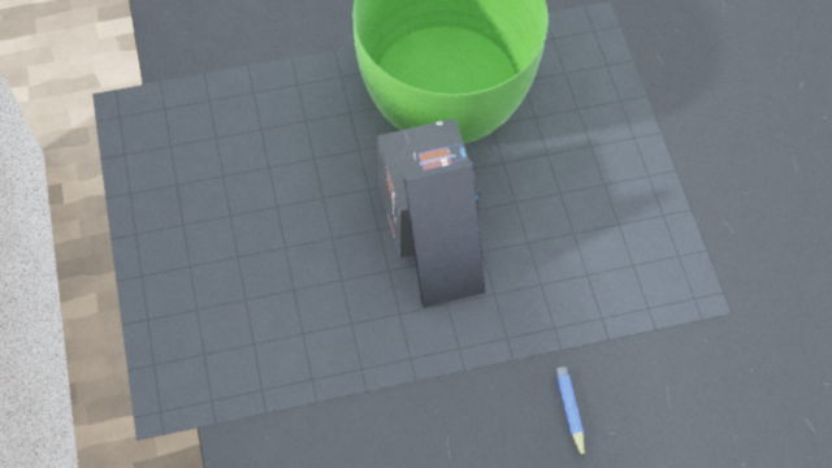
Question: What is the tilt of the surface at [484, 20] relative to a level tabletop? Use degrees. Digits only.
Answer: 72

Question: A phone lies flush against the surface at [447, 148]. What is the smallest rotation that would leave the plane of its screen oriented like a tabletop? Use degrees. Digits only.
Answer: 0

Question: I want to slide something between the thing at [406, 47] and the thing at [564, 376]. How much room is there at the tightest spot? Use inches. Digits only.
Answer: 10.1

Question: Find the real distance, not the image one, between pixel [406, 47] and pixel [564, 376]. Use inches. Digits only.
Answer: 16.3

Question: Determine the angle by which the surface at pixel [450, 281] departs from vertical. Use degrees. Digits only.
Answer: 29

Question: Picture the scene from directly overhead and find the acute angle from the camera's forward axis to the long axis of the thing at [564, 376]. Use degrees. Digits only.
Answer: 12

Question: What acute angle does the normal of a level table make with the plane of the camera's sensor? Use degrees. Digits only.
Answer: 62

